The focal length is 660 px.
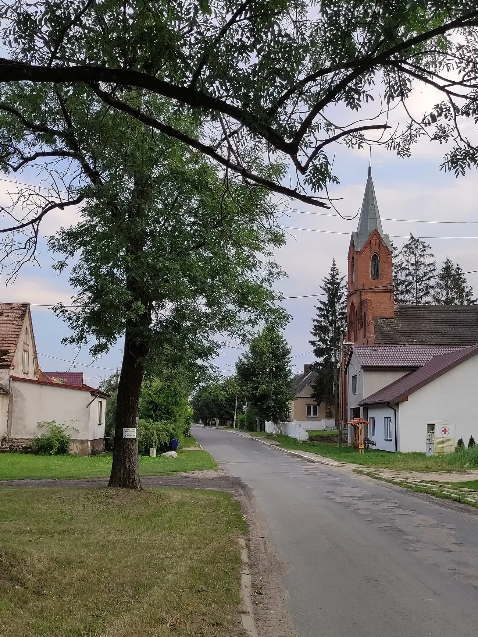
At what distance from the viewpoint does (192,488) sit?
17.8 meters

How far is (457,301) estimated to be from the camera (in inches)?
2909

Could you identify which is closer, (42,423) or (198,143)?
(198,143)

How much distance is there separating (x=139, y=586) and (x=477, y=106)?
6.12 meters

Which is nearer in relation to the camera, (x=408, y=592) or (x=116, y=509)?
(x=408, y=592)

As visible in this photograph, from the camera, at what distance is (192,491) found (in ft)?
54.7

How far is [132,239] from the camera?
1271cm

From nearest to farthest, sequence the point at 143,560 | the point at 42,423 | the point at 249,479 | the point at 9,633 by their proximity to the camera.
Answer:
the point at 9,633
the point at 143,560
the point at 249,479
the point at 42,423

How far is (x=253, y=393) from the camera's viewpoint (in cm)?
6218

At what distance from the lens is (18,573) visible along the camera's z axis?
6367mm

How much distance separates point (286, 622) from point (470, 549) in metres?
4.50

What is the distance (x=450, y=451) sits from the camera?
105 feet

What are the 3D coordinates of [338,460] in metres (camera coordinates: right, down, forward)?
(4.89, 7.00, 32.04)

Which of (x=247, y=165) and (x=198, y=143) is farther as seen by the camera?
(x=247, y=165)

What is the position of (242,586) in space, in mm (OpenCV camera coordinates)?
(39, 2974, 7139)

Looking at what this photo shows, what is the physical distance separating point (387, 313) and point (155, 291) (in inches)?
1542

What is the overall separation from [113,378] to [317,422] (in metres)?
41.8

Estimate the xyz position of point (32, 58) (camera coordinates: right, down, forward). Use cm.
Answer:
(-230, -289, 753)

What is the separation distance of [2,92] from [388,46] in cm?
741

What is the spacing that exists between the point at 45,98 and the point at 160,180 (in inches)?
101

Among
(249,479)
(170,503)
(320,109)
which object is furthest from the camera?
(249,479)

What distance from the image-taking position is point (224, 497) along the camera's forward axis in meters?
15.6

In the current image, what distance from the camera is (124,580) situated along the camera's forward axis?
272 inches
